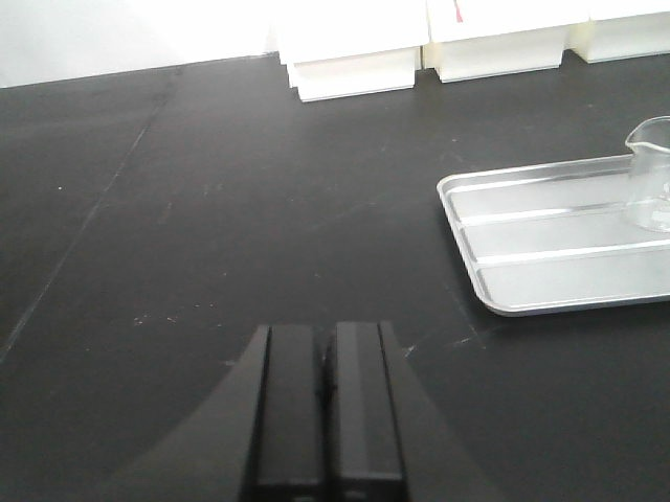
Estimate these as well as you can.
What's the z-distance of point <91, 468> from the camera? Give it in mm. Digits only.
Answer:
250
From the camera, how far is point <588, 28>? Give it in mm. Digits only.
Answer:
548
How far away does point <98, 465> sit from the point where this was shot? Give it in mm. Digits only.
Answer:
251
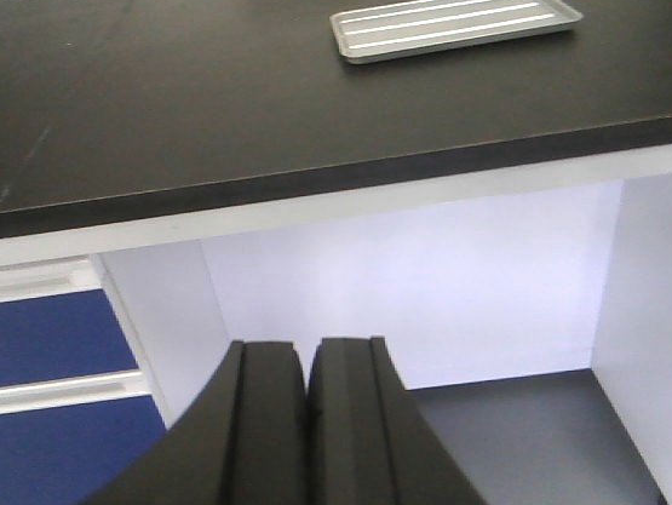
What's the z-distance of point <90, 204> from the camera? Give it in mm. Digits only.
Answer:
451
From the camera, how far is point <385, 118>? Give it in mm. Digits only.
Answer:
496
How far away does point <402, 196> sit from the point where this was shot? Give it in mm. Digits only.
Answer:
472
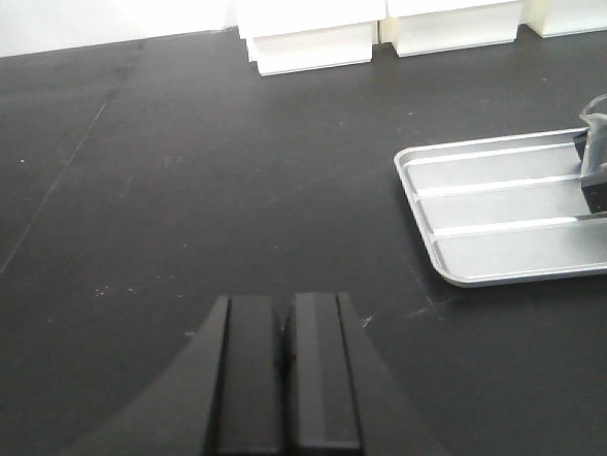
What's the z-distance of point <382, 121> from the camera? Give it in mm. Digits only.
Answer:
462
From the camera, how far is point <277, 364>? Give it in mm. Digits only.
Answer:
93
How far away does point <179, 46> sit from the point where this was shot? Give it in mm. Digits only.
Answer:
701
